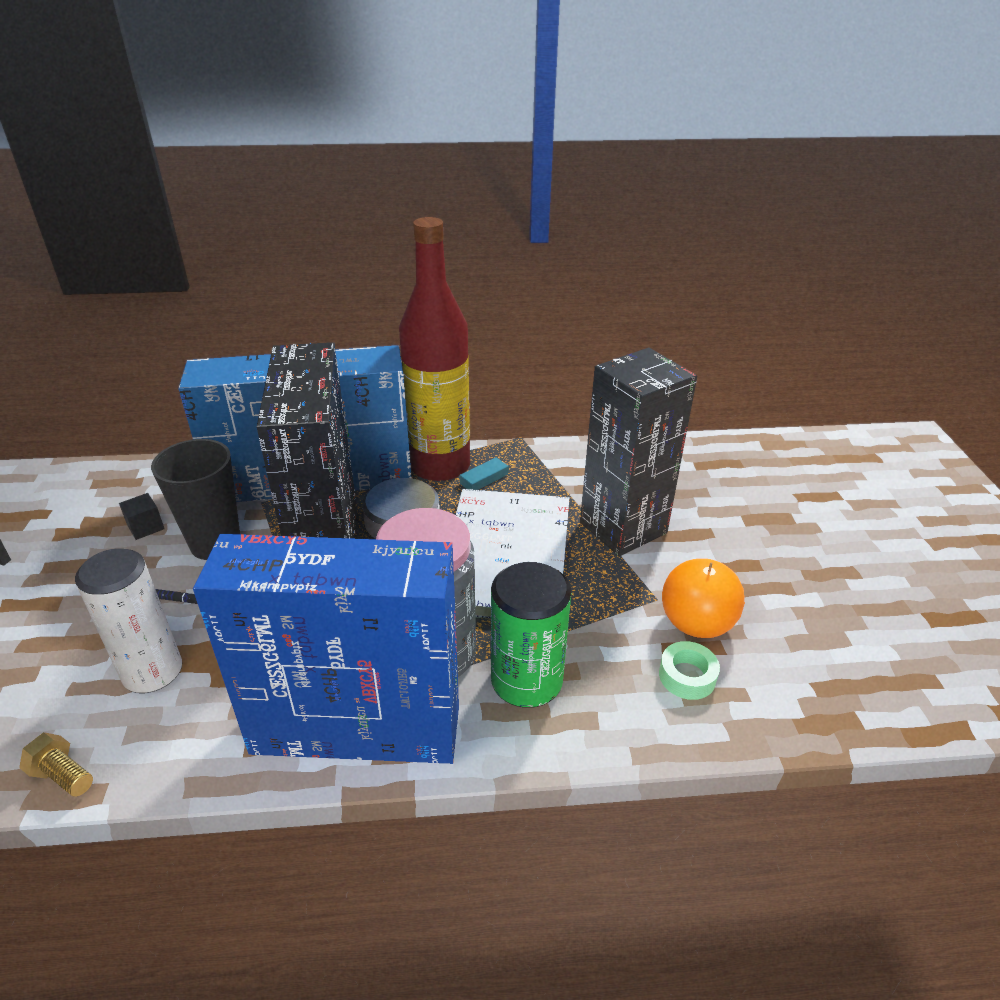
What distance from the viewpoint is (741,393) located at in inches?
95.53

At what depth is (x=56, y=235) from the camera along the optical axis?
2808mm

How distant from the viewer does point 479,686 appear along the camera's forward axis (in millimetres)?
707

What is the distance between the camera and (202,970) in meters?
1.136

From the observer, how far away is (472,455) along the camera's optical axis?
989mm

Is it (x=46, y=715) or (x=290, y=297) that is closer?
(x=46, y=715)

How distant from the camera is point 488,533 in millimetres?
846

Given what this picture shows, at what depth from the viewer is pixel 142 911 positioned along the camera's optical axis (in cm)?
120.0

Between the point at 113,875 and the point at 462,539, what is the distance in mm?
1015

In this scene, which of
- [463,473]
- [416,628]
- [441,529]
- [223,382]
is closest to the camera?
[416,628]

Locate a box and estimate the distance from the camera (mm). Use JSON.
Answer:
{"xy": [336, 645], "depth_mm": 557}

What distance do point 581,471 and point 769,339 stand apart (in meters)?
2.010

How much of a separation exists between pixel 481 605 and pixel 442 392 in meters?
0.253

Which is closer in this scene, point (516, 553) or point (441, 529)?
point (441, 529)

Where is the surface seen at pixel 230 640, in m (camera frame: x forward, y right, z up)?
(0.559, -0.194, -0.101)

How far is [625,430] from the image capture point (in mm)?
755

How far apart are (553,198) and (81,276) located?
2187mm

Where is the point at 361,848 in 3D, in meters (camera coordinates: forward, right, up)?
(1.281, -0.228, -0.575)

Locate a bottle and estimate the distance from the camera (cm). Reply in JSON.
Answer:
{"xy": [435, 364], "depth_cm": 84.7}
